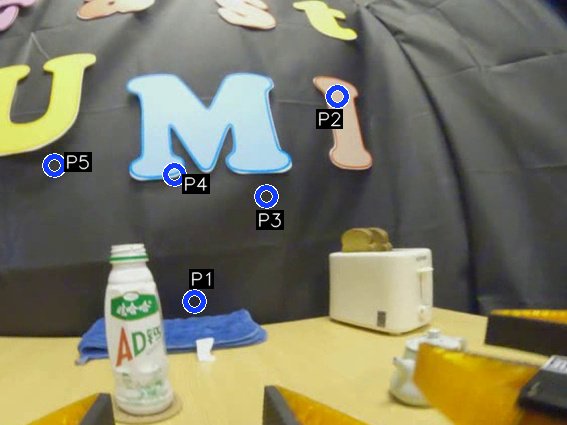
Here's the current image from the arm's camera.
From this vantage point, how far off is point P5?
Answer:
Roughly 0.585 metres.
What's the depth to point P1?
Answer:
Roughly 0.659 metres.
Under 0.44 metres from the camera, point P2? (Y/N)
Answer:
N.
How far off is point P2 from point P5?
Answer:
Roughly 0.780 metres.
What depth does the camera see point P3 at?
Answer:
Roughly 0.749 metres.
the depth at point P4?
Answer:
Roughly 0.673 metres.
